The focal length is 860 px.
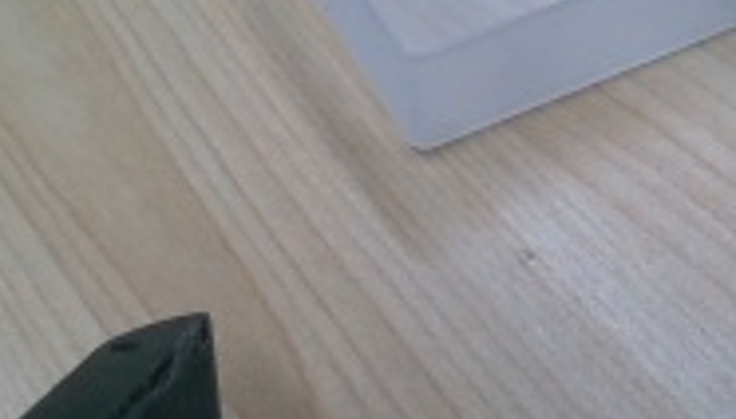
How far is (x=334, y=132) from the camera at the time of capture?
13.1 cm

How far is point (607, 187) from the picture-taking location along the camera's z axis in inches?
4.76

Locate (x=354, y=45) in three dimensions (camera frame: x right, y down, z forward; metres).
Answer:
(-0.002, -0.025, 0.138)

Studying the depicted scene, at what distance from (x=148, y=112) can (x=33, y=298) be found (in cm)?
3.4

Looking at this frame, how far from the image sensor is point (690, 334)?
4.18 inches

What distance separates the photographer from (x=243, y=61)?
142 mm

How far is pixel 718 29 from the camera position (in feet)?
0.441

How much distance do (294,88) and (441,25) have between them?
0.085ft

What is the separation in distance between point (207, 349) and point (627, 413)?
0.051 metres

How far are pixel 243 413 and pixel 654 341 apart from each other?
5.3 cm

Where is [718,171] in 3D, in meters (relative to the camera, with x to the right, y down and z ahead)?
(0.051, -0.006, 0.121)

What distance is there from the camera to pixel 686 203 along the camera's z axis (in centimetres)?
11.8

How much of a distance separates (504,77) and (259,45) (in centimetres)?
4.3

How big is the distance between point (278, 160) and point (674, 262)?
2.30 inches

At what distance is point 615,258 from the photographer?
11.4cm

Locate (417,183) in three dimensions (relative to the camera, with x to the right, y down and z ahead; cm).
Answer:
(0.8, -0.3, 12.5)

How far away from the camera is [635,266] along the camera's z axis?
113 mm

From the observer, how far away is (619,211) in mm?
118
